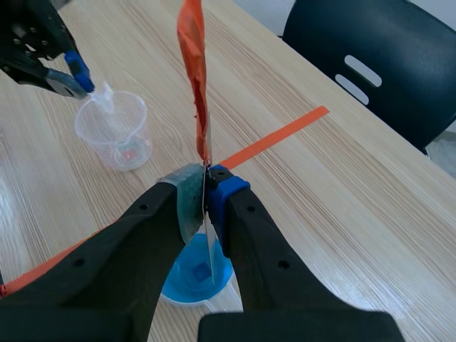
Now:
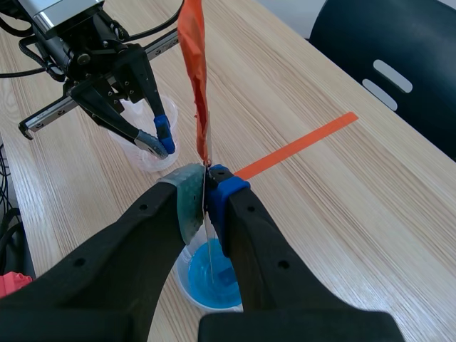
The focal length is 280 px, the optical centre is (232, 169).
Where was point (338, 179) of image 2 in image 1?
[310, 172]
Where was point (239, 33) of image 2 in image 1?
[212, 30]
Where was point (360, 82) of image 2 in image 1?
[333, 77]
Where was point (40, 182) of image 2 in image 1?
[7, 186]
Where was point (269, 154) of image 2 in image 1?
[242, 150]
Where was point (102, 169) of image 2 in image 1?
[73, 170]
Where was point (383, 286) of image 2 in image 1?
[354, 273]
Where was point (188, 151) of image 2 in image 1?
[161, 149]
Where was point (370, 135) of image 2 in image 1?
[340, 128]
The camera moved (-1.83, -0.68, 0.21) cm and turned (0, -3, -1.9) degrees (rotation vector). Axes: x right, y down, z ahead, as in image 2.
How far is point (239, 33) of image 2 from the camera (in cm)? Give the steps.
Same point in image 1: (212, 30)
Lens distortion: small
Without the rotation = (212, 30) rotated by (0, 3, 1.9) degrees = (231, 30)
Disparity in x = 231 - 239 = -8 px, too small to triangulate
Depth: about 60.0 cm
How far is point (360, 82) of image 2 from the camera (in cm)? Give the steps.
Same point in image 1: (333, 77)
Lens distortion: small
Without the rotation = (333, 77) rotated by (0, 3, 1.9) degrees = (353, 79)
Disparity in x = 353 - 360 = -7 px, too small to triangulate
Depth: about 67.9 cm
